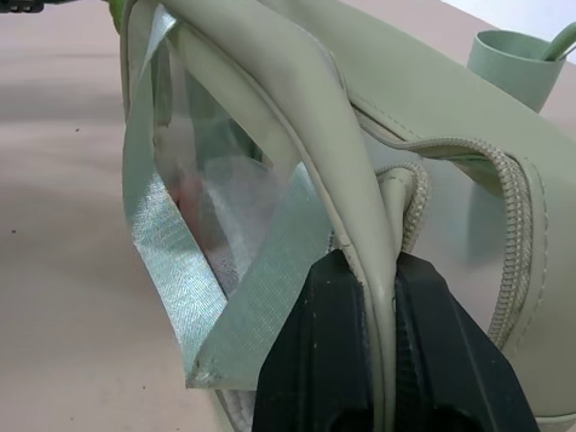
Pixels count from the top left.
Any idea how far the spot at (39, 211) is from the spot at (525, 329)?
(A) 63.1 cm (B) 30.4 cm (C) 130.9 cm (D) 271.6 cm
(B)
Which object, the spot at (7, 190) or the spot at (21, 321), has more distance to the camera?
(A) the spot at (21, 321) (B) the spot at (7, 190)
(B)
Which of the spot at (351, 252) and the spot at (190, 9) is at the greater distance from the camera?
(A) the spot at (190, 9) (B) the spot at (351, 252)
(A)
how far is the spot at (7, 190) from the spot at (21, 321) in real life
(A) 11.8 cm (B) 7.3 cm
(A)
What's the spatial distance between the spot at (190, 9) and the spot at (351, 252)?
(A) 5.8 cm (B) 10.2 cm (C) 18.1 cm
(B)
Which of the two, the spot at (39, 211) or the spot at (224, 40), is further from the camera?
(A) the spot at (224, 40) (B) the spot at (39, 211)
(B)
Estimate how far from the lens the spot at (525, 329) is.
(A) 4.8 cm (B) 9.0 cm
(B)
